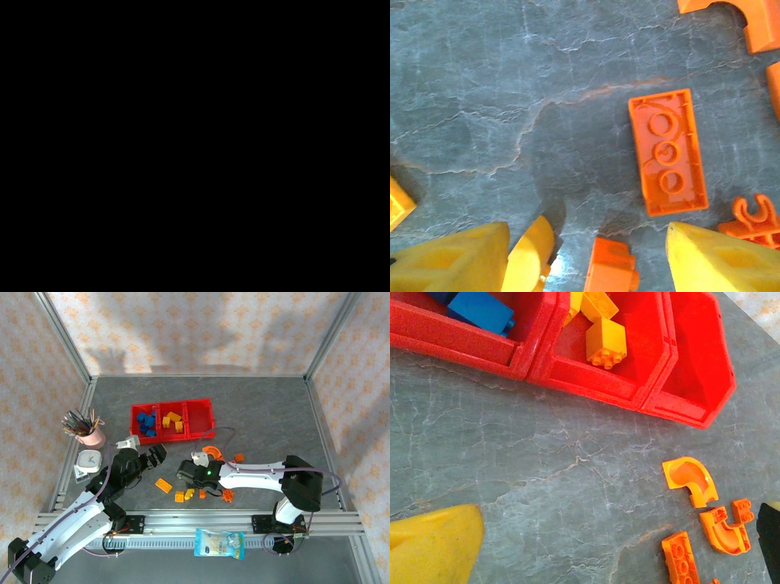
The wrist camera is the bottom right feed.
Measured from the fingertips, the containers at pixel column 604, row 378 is 18 cm away.
